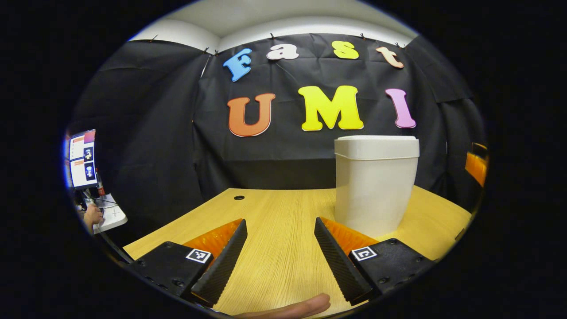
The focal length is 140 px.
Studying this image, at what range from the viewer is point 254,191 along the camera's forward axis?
2.399 feet

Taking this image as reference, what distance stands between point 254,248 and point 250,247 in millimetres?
11

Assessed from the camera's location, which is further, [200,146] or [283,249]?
[200,146]

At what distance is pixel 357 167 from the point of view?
0.803ft

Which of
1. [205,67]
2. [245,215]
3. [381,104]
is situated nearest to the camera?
[245,215]

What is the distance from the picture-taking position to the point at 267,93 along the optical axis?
72.1 cm

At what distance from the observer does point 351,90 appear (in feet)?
2.090

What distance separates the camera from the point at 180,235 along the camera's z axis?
283mm

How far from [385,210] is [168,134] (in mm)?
1004

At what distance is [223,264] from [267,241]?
0.285 metres

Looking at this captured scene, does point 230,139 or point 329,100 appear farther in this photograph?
point 230,139

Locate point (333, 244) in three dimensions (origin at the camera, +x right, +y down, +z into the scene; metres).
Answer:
(0.040, 0.071, 0.088)

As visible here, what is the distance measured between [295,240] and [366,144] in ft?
0.995

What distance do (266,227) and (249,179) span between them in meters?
0.425

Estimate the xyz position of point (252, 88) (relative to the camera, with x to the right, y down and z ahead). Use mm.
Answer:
(-181, -521, 737)

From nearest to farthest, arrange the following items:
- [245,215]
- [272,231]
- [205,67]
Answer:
[272,231] < [245,215] < [205,67]

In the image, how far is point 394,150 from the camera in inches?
8.41

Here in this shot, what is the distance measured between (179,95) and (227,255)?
99.6 centimetres

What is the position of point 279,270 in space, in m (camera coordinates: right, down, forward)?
(-0.005, 0.242, 0.208)

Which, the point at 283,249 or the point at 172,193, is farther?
the point at 172,193

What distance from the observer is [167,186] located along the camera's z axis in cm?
60.2

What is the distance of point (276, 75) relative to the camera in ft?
2.301

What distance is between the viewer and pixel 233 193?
27.40 inches
